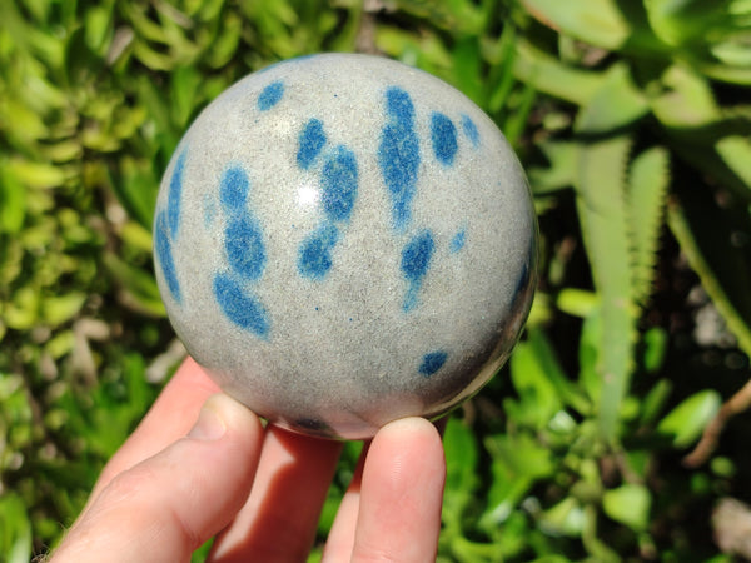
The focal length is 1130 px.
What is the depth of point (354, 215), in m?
0.343
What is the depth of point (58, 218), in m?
0.556
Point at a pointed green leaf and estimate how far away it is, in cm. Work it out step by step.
Position in the image: (608, 267)
Endpoints: (603, 142), (613, 439)
Size in pixels = √((613 - 603)² + (439 - 142)²) = 297 px
Physical size ≈ 12.0 cm
Distance = focal length · physical size / size in pixels = 1130 · 12.0 / 297 = 45.7 cm
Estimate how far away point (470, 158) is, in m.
0.358
